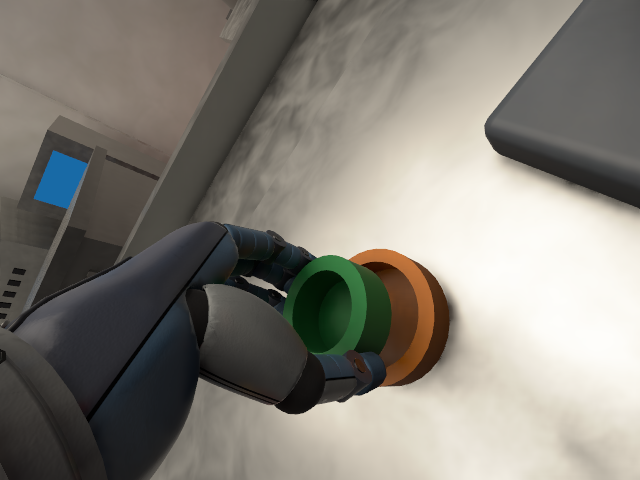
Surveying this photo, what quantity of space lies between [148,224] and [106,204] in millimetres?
1118

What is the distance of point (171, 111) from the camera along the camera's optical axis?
2905 millimetres

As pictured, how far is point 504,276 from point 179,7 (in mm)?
3371

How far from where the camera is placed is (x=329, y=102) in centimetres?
29.8

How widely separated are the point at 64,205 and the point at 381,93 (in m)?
3.04

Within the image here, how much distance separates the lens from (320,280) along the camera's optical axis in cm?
16.2

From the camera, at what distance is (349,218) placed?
0.23 meters

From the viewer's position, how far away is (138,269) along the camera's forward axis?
0.239 feet

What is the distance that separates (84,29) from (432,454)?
343.4 cm

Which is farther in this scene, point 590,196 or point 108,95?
point 108,95

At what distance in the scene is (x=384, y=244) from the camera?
19.6cm

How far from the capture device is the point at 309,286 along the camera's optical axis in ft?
0.53

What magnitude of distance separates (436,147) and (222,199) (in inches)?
16.91

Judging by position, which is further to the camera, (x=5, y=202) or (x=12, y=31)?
(x=5, y=202)

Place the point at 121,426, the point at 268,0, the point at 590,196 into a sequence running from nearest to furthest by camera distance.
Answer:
the point at 121,426 → the point at 590,196 → the point at 268,0

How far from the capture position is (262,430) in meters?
0.22

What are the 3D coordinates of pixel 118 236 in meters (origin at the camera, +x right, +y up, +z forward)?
(-0.899, 0.016, 1.308)

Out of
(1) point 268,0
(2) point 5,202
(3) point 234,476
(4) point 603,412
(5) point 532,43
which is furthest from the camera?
(2) point 5,202

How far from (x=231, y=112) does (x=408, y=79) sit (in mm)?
413

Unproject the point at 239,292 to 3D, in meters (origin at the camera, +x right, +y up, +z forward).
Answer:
(-0.023, -0.015, 0.083)

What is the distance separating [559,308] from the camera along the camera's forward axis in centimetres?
12.3

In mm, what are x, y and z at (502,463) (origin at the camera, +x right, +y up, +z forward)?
(75, -92, 121)

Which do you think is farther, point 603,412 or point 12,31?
point 12,31
